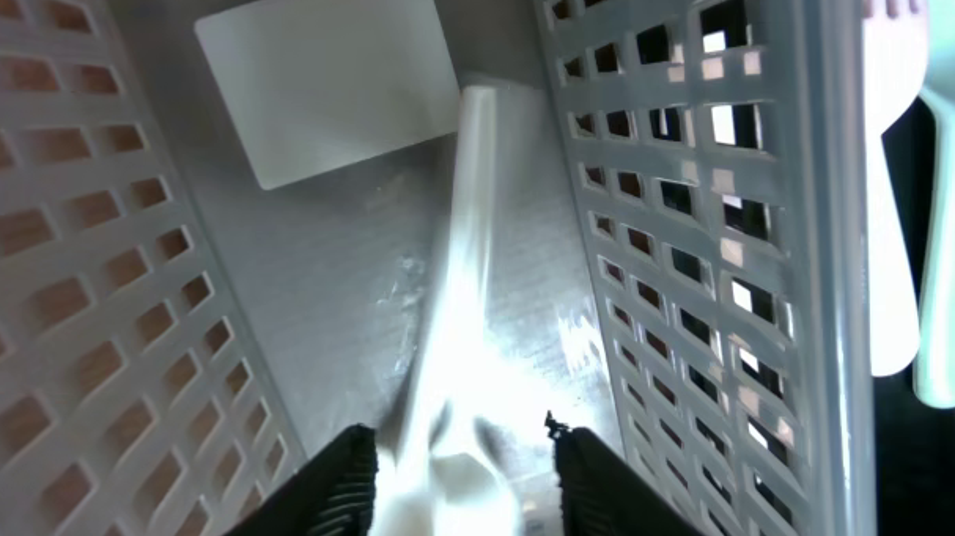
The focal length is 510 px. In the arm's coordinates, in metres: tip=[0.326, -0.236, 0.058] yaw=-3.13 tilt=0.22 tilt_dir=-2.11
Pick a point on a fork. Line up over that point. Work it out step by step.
Fork: pixel (896, 51)
Where the gripper would land: (434, 327)
Error right in the picture: about 0.118 m
Error up in the picture: about 0.079 m
Picture right, in the arm's axes = (cos(yaw), sin(yaw)) = (cos(-3.13), sin(-3.13)) = (-1.000, -0.012)
Picture up, in the arm's axes = (-sin(yaw), cos(yaw)) = (0.012, -1.000)
Move = error right * picture right + error up * picture up = 0.118 * (-1.000, -0.012) + 0.079 * (0.012, -1.000) = (-0.117, -0.080) m
Target = tip + move = (0.326, -0.236) + (-0.117, -0.080) = (0.209, -0.316) m
Length of the move = sqrt((-0.117)^2 + (-0.080)^2) = 0.142 m
Lined up to begin with (within 0.02 m)? 0.142 >= 0.02, so no
